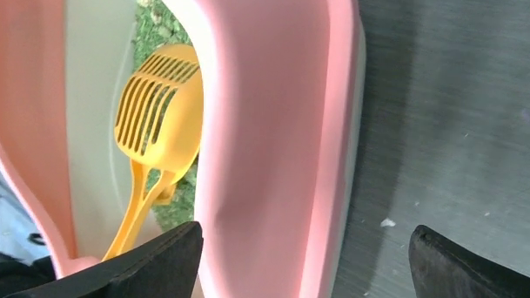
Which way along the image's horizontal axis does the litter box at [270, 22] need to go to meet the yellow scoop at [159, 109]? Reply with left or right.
left
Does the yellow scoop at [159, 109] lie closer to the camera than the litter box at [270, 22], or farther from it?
farther
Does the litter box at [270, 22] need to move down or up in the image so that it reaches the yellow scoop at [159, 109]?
down
